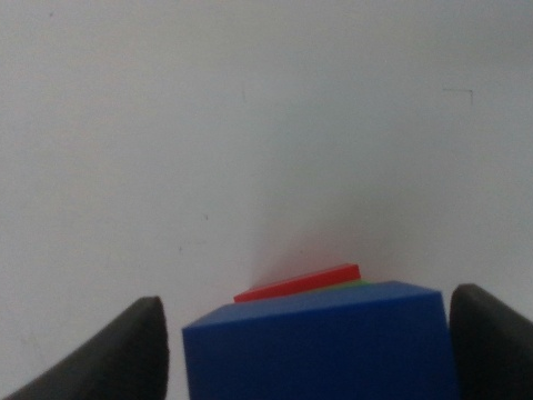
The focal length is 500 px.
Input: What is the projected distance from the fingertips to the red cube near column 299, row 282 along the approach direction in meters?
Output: 0.110 meters
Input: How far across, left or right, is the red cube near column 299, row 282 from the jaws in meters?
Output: Left: 0.003 meters
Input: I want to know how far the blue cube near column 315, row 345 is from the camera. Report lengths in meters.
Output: 0.094 meters
